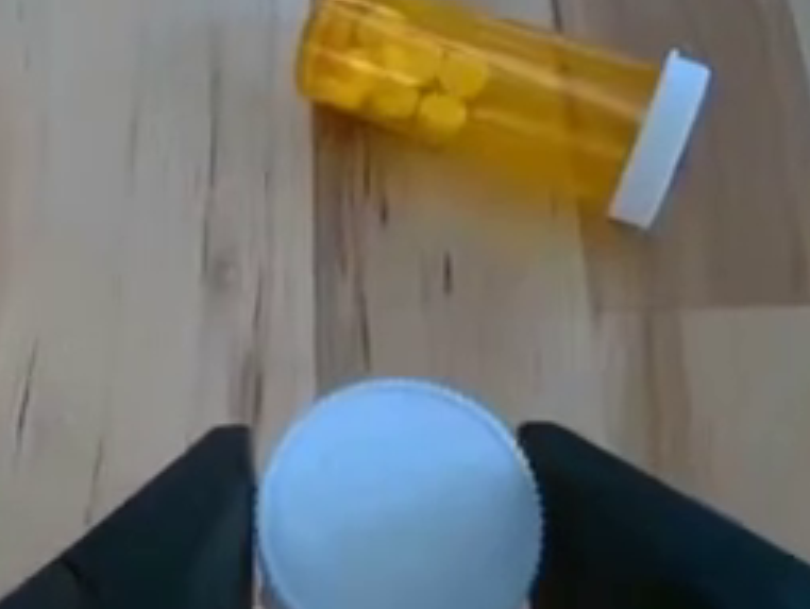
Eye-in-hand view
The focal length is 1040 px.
> Give the true size of the orange bottle along its longest axis. Report lengths in cm.
Looks like 6.2 cm.
> I need the width of the orange bottle. Report lengths in cm.
2.5 cm wide.
